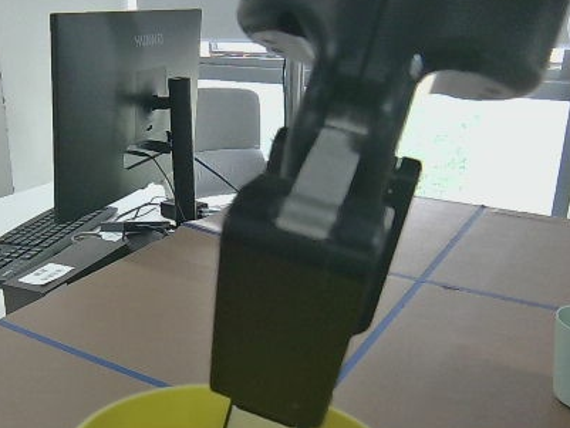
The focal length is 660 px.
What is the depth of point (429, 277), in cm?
91.0
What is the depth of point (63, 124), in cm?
98.0
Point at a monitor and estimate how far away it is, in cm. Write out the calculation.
Position in the image: (117, 59)
Edges: (124, 12), (129, 194)
Size in pixels = √((129 - 124)² + (194 - 12)²) = 182 px
Real size ≈ 31.6 cm
Distance from the camera = focal length · real size / size in pixels = 660 · 31.6 / 182 = 114.6 cm
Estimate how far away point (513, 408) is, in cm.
62.7
